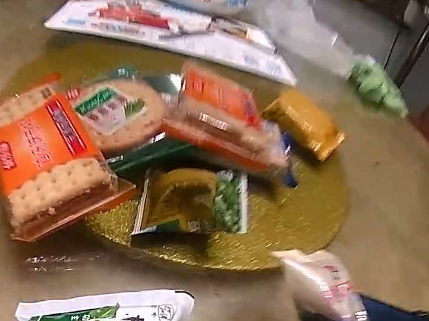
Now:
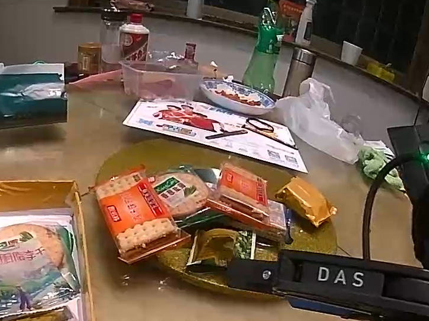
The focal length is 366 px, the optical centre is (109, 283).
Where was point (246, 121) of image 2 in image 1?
[211, 20]
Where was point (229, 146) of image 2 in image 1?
[190, 48]
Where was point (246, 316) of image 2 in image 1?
[230, 308]
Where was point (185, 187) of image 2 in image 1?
[126, 101]
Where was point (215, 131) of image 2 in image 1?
[172, 30]
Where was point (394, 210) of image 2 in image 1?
[405, 141]
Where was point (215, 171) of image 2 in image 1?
[174, 78]
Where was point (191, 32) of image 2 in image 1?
out of view
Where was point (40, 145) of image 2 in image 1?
out of view
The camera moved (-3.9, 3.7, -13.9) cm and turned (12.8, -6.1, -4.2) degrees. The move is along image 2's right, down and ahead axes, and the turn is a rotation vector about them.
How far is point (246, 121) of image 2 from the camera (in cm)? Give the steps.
Match in image 1: (211, 20)
Lens distortion: too large to triangulate
Depth ≈ 62.9 cm
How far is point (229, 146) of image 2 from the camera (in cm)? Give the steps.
Match in image 1: (190, 48)
Lens distortion: too large to triangulate
Depth ≈ 53.7 cm
